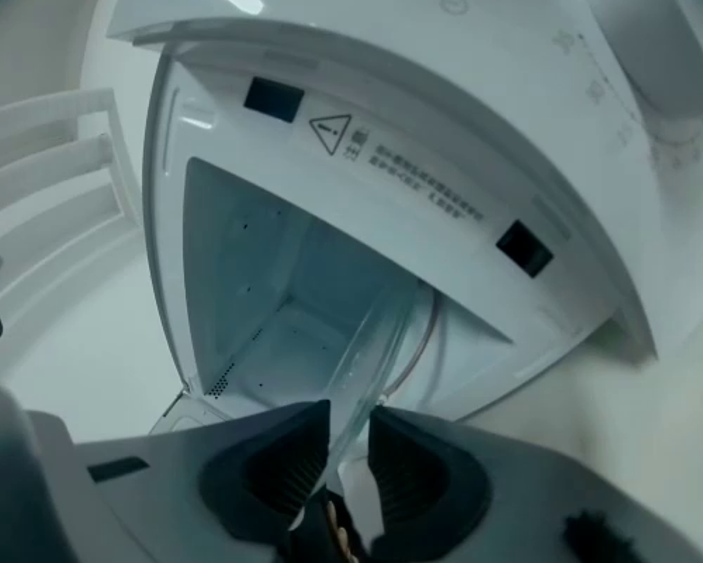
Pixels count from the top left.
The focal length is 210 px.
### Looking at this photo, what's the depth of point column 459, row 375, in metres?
0.112

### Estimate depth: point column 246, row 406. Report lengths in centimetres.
23.6

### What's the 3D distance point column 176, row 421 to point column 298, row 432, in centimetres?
23.7

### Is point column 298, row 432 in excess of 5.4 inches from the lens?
no

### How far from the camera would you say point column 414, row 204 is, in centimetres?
6.6

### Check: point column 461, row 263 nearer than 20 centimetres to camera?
yes

